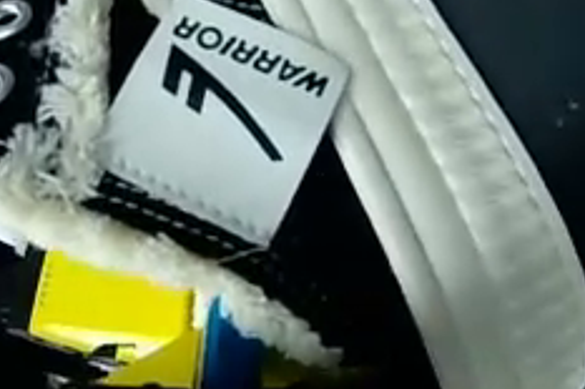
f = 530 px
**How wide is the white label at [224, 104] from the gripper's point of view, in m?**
0.034

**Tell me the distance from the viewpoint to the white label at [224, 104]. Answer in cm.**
8.5

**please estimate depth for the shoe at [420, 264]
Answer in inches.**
3.0

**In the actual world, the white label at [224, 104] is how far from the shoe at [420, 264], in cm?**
4.0

